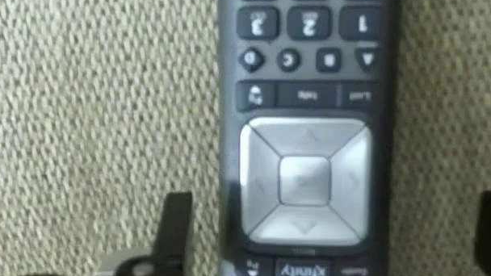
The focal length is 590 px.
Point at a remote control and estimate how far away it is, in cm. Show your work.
Location: (305, 185)
Opposite edges: (220, 97), (395, 97)
Span in pixels = 395 - 220 = 175 px
Actual span ≈ 4.5 cm
Distance = focal length · actual span / span in pixels = 590 · 4.5 / 175 = 15.2 cm
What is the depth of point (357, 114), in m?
0.150
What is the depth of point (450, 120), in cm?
17.1
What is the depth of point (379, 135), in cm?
15.1
